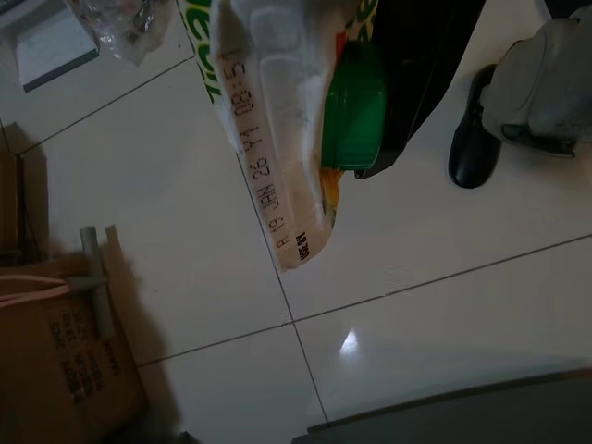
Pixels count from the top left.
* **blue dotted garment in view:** no
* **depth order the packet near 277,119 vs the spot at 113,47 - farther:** spot at 113,47
